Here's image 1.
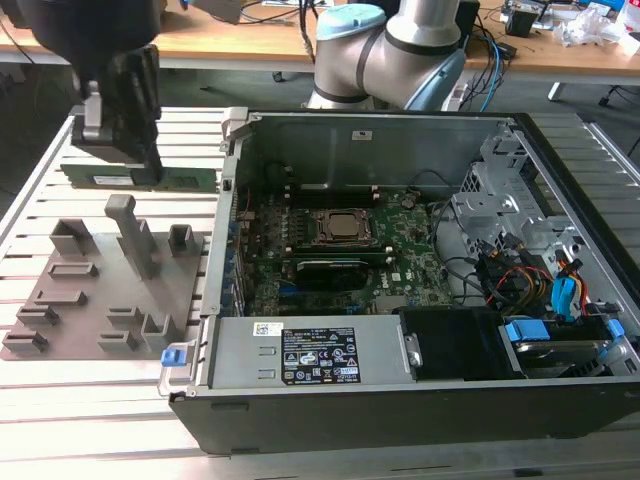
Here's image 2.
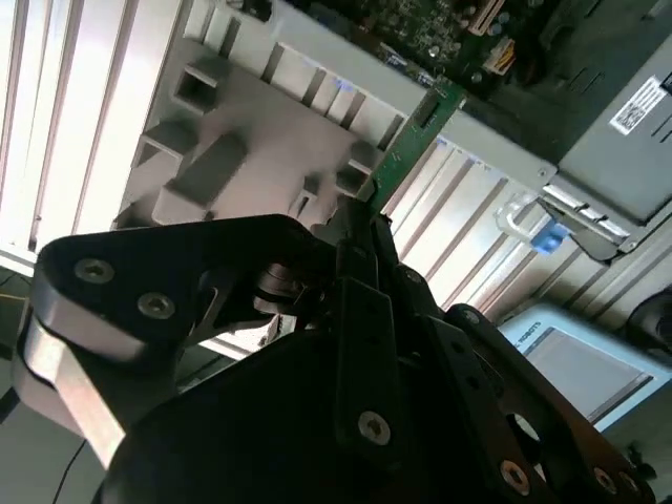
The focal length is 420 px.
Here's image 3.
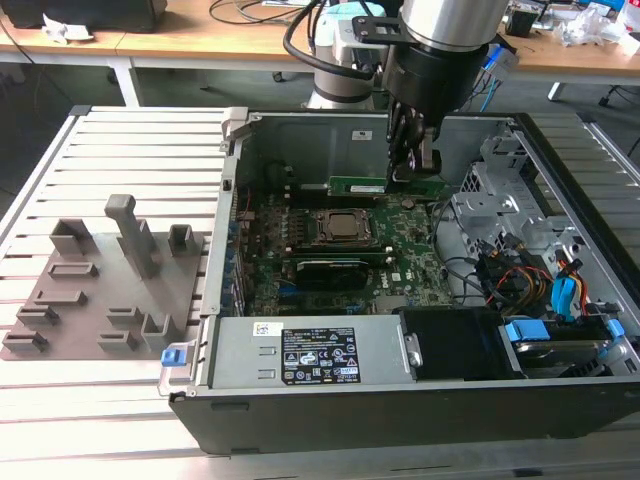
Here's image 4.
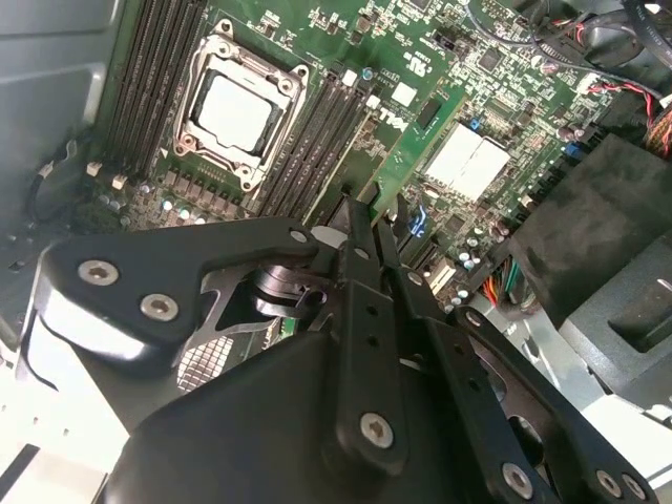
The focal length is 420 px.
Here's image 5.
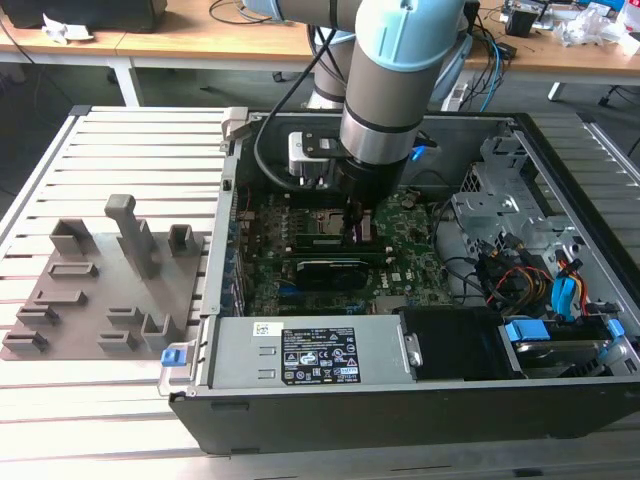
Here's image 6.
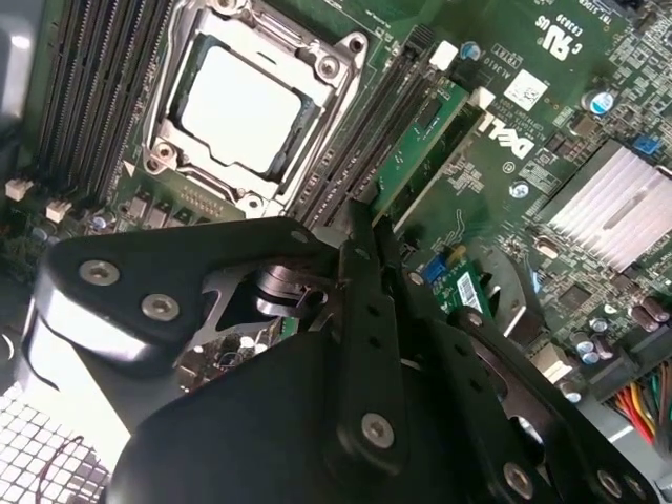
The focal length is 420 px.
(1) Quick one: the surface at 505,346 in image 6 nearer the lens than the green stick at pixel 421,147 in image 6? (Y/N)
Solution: Y
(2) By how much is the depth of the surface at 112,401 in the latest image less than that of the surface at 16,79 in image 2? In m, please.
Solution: 0.298 m
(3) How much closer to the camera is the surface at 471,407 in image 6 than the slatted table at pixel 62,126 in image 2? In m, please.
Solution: 0.307 m
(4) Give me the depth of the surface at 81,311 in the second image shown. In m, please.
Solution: 0.067 m
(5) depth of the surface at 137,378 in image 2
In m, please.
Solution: 0.071 m
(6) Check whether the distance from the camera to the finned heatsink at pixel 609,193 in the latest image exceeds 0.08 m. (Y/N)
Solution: Y
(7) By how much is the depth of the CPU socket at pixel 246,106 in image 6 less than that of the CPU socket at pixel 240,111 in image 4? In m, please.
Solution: 0.113 m
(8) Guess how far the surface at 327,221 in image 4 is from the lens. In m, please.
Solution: 0.322 m
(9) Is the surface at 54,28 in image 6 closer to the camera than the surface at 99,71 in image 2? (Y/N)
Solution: Y
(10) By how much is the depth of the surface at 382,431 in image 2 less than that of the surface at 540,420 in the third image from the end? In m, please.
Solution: 0.031 m
